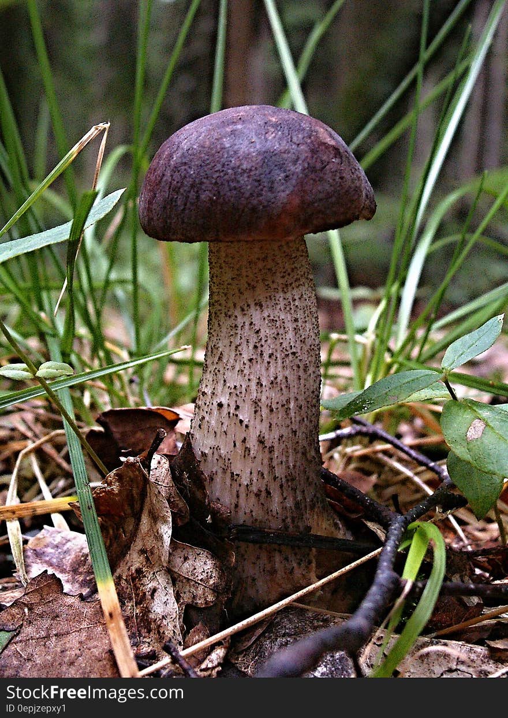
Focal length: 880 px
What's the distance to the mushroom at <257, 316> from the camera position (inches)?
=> 9 inches.
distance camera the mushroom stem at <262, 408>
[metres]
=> 0.24 metres.
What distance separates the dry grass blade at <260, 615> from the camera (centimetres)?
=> 22 centimetres.
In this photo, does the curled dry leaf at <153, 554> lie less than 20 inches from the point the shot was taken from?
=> Yes.
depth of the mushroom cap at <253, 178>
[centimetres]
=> 21 centimetres.
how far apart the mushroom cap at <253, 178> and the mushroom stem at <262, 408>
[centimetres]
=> 6 centimetres.
